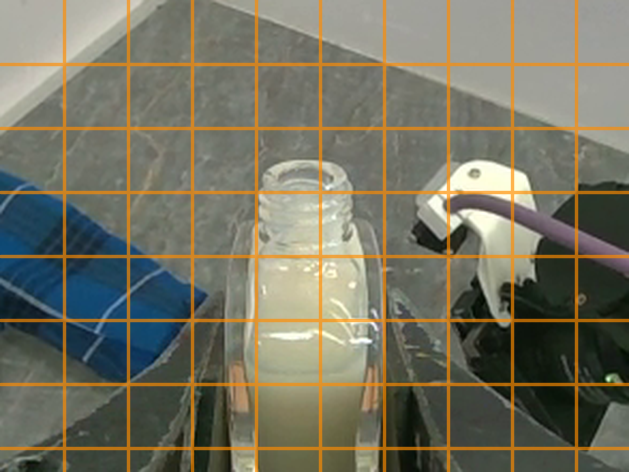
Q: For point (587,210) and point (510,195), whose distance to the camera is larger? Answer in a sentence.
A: Between point (587,210) and point (510,195), the one lying at greater depth is point (510,195).
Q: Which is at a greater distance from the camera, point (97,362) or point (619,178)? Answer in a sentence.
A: Checking point (97,362) against point (619,178), the farther from the camera turns out to be point (619,178).
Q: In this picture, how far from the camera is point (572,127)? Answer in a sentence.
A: Along the camera's viewing axis, point (572,127) is 0.786 m out.
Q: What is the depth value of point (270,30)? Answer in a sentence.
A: From the lens, point (270,30) is about 0.876 m away.
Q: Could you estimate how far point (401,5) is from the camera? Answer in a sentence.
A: Point (401,5) lies at roughly 0.838 m from the camera.
